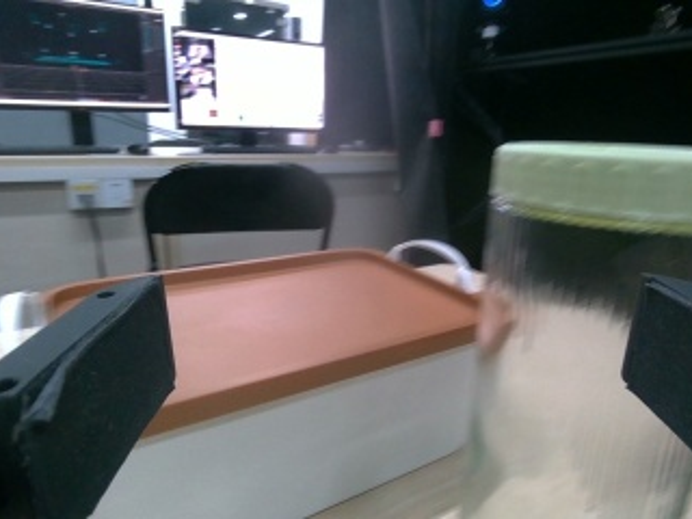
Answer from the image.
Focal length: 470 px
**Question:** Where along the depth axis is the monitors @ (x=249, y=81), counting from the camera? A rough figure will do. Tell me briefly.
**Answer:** From where the picture was taken, the monitors @ (x=249, y=81) is about 1.80 m away.

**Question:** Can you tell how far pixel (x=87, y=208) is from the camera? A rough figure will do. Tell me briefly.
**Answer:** Measured from the camera, pixel (x=87, y=208) is 1.36 m away.

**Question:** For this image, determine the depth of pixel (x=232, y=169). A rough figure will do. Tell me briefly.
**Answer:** Pixel (x=232, y=169) is at a depth of 1.01 m.

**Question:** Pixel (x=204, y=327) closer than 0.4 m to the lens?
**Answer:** yes

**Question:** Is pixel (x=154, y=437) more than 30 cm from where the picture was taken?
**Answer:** no

